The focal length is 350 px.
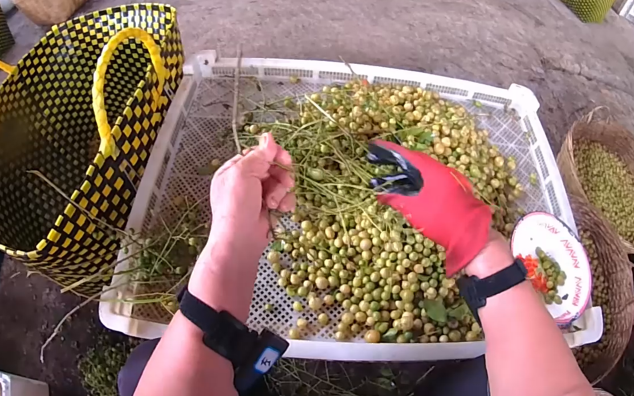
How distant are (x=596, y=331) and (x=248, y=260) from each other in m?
0.560

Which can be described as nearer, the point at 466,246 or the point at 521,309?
the point at 521,309

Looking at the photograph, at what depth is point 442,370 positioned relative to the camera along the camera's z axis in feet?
2.362

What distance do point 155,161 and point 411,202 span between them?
449mm

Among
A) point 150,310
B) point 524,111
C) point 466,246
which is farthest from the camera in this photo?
point 524,111

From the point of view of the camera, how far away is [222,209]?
314 mm

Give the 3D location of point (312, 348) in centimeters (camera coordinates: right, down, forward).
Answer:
(-0.7, 20.0, 43.9)

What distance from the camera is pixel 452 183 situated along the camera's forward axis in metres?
0.347

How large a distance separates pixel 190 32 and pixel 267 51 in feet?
1.543

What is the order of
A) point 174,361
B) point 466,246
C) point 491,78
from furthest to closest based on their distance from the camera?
1. point 491,78
2. point 466,246
3. point 174,361

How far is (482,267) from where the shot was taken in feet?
1.051

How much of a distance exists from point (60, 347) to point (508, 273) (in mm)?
1094

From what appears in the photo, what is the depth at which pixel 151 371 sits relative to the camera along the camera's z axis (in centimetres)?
25.9

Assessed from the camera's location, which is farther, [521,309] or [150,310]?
[150,310]

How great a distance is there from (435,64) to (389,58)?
0.659ft

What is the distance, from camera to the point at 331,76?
73.9 centimetres

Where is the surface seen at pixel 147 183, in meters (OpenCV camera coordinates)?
(-0.288, -0.027, 0.548)

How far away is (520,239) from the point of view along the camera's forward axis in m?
0.552

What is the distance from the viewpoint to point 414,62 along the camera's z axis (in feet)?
4.469

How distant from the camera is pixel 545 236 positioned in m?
0.539

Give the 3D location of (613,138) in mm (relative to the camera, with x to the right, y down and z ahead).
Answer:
(1175, -256, 1010)

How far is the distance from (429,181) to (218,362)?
0.888 feet

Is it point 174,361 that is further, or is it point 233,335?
point 233,335
